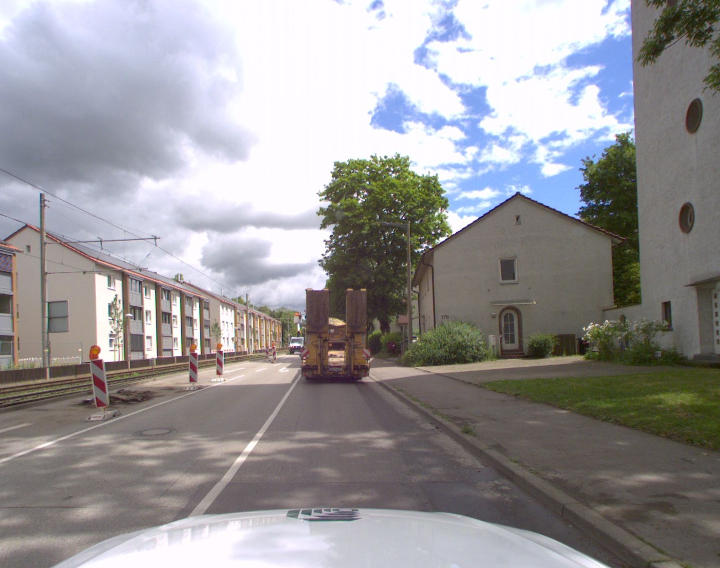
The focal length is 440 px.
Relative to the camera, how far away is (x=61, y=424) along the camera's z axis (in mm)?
8038

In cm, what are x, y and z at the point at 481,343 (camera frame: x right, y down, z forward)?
(615, 312, 2328)

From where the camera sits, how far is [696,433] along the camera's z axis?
5732mm

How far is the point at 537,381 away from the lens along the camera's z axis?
12569 mm

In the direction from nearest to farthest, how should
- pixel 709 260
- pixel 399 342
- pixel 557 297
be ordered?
1. pixel 709 260
2. pixel 557 297
3. pixel 399 342

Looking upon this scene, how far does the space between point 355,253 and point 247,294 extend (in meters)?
41.4

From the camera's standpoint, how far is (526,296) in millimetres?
24742

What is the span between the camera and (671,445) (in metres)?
5.54

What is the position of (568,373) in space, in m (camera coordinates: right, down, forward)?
(6.59, 2.88, 14.59)

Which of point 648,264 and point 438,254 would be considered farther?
point 438,254

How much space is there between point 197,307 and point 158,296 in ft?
42.4

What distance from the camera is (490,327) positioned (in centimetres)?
2468

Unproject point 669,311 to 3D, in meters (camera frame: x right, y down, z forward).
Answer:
(11.56, 1.12, 17.93)

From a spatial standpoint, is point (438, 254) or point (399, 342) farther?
point (399, 342)

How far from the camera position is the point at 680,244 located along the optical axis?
16.8 m

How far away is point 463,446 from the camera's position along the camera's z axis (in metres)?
6.38

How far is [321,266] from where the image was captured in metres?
40.7

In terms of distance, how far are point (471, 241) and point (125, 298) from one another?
99.9ft

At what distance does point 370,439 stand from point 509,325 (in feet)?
64.9

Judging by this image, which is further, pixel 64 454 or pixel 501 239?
pixel 501 239

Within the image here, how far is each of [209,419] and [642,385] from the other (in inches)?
357

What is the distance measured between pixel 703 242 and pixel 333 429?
46.0 feet

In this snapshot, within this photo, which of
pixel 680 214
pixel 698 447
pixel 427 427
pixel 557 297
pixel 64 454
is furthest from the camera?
pixel 557 297
